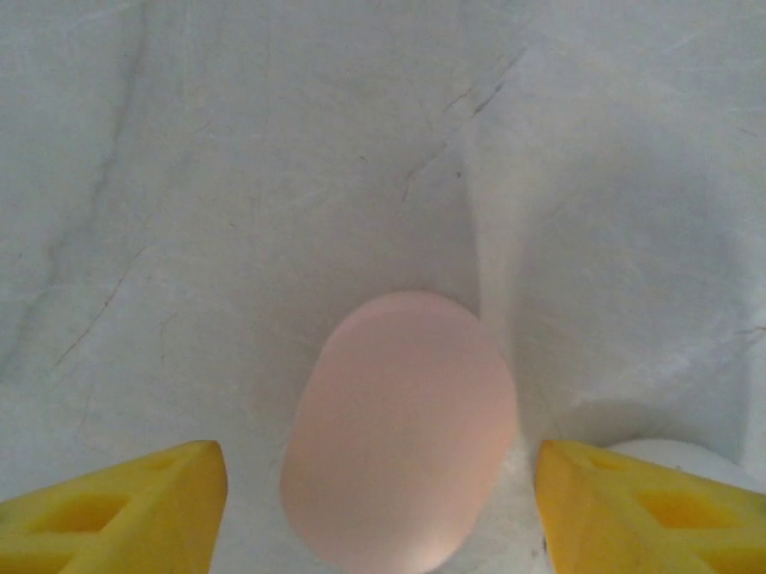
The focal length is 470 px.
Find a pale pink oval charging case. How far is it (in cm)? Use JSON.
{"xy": [405, 427], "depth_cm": 8.8}
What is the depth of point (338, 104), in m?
0.102
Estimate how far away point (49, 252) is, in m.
0.114
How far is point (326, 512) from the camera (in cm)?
9.4
